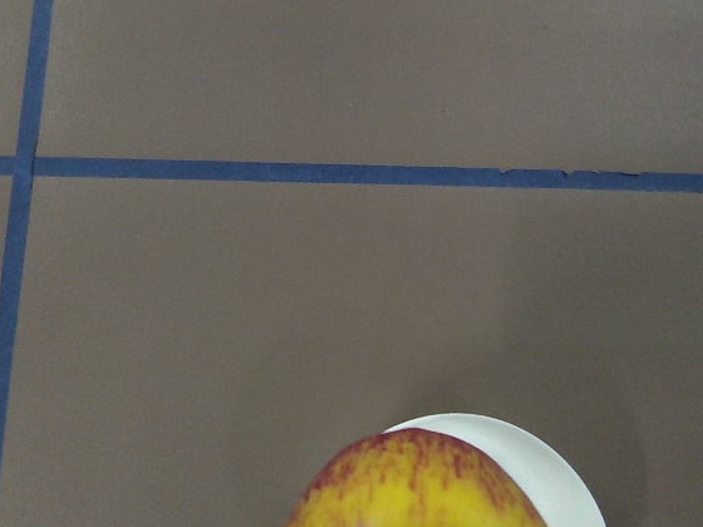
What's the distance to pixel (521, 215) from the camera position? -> 28.6 cm.
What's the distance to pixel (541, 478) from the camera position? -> 24.2 cm.
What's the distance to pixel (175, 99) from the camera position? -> 29.9 cm.
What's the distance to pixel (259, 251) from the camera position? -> 28.6 cm.
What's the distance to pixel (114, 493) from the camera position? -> 26.8 cm.
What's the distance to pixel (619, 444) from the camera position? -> 26.6 cm.
